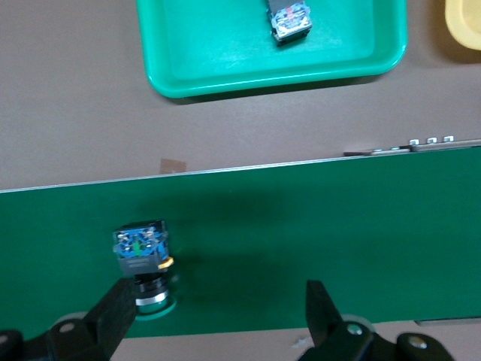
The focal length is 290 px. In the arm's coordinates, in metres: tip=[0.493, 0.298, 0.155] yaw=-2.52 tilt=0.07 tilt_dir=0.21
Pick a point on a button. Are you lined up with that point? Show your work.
Button: at (143, 259)
Where the gripper would land: (236, 240)
Gap right in the picture: about -0.072 m
Gap up in the picture: about -0.008 m
Picture right, in the arm's axes = (cos(yaw), sin(yaw)) = (cos(-2.52), sin(-2.52)) = (-0.813, -0.582)
Picture up, in the arm's axes = (-sin(yaw), cos(yaw)) = (0.582, -0.813)
Move = gap right * picture right + gap up * picture up = -0.072 * (-0.813, -0.582) + (-0.008) * (0.582, -0.813) = (0.054, 0.048) m
Target = tip + move = (0.493, 0.298) + (0.054, 0.048) = (0.547, 0.346) m
Distance to move = sqrt(0.054^2 + 0.048^2) = 0.072 m
Lined up (within 0.02 m)? 0.072 >= 0.02, so no
